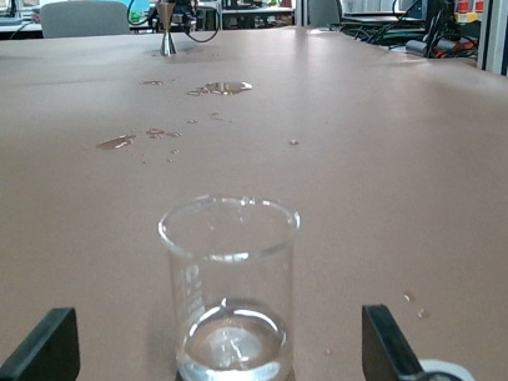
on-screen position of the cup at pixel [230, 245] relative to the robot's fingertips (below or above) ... Above.
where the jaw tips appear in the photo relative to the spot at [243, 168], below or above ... Below.
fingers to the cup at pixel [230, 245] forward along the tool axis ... 10.8cm.
